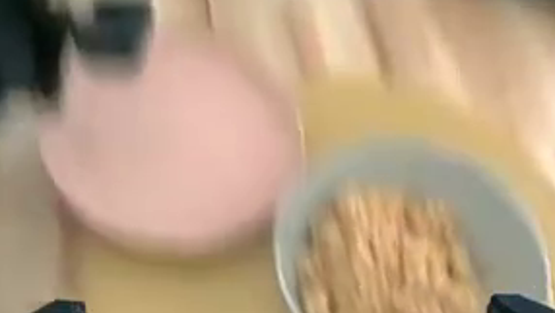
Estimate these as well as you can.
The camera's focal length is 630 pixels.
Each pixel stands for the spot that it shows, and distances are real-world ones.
| pixel column 245, row 45 distance from pixel column 132, row 96 | 11.1 cm. |
| pixel column 245, row 45 z-depth | 55.9 cm. |
| depth of pixel column 288, row 282 | 39.9 cm. |
